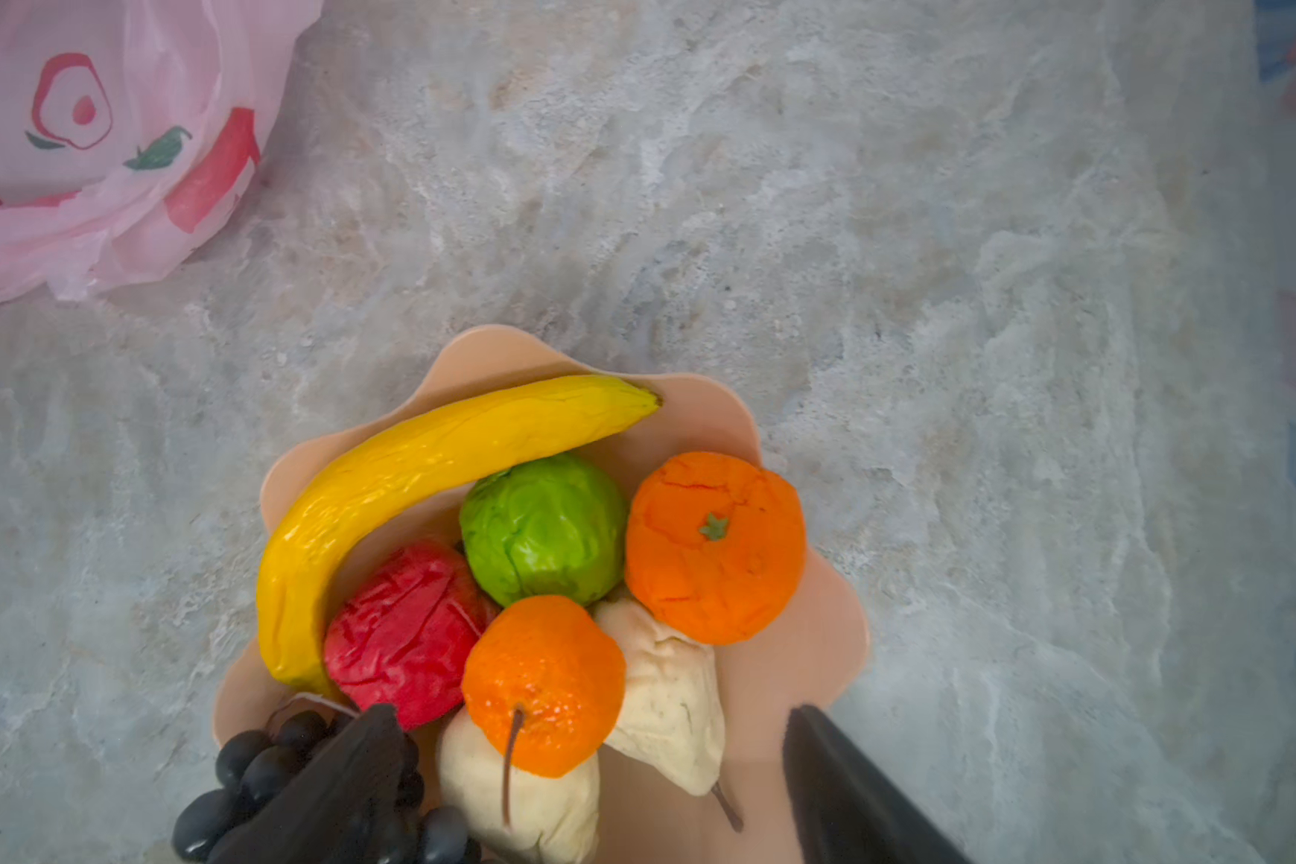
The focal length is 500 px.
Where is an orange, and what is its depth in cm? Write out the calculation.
Pixel: (543, 662)
Endpoints: (488, 627), (603, 741)
Size in the image = √((603 − 488)² + (741 − 627)²) = 162 px
Actual size ≈ 5.1 cm
Depth = focal length × actual size / size in the image = 500 × 5.1 / 162 = 15.7 cm
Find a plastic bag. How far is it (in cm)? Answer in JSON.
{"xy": [96, 113], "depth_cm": 27.6}
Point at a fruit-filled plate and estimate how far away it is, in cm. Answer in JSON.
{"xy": [672, 845], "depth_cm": 21.5}
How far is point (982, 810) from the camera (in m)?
0.248
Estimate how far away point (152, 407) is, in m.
0.272
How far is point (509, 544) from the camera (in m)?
0.188
